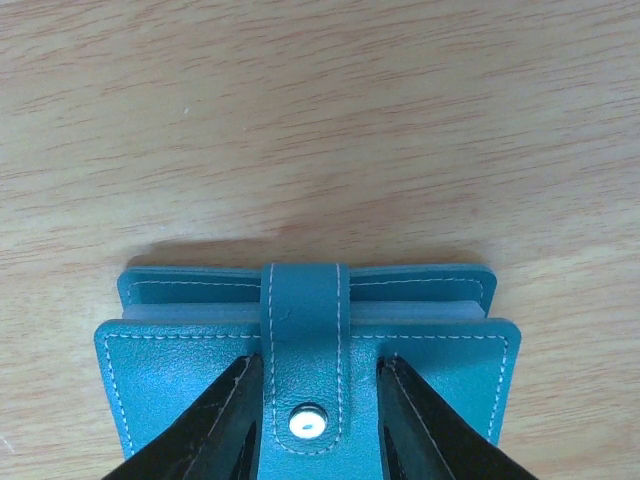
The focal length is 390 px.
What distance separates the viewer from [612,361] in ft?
0.405

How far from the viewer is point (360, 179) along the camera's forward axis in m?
0.101

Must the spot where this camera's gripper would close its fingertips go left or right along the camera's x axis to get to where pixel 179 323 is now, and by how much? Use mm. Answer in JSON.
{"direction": "left", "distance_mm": 34}

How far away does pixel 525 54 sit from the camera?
0.090 m

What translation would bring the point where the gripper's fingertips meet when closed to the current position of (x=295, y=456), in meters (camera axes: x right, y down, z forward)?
(-0.006, 0.023, 0.006)

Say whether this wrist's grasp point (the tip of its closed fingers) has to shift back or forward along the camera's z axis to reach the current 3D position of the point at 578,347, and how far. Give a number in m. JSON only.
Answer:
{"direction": "forward", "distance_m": 0.026}

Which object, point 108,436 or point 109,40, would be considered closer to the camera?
point 109,40

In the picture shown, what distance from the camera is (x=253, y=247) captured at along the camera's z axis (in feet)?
0.355

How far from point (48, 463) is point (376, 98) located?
16.5cm

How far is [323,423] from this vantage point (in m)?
0.094

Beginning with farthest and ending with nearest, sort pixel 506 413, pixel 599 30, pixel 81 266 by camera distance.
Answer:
pixel 506 413 → pixel 81 266 → pixel 599 30

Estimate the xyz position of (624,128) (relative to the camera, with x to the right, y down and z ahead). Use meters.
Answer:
(0.076, -0.027, 0.097)

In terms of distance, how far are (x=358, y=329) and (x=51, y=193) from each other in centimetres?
8.7

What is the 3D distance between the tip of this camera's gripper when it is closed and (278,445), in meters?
0.023

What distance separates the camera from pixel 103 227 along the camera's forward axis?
0.347 ft

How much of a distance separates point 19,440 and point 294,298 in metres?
0.122

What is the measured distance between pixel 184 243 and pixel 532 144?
0.094 meters

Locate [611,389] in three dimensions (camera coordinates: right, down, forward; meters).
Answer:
(0.097, 0.050, 0.128)

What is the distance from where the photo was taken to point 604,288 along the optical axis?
11.4cm

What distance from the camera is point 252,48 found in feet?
0.295

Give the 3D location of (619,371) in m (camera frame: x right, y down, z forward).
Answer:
(0.097, 0.043, 0.125)

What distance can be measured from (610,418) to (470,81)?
0.124 metres

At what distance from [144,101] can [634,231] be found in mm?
133

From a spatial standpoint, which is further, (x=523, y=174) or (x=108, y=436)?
(x=108, y=436)

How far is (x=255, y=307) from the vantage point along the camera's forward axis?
10.0cm

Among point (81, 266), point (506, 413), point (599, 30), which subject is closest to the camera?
point (599, 30)
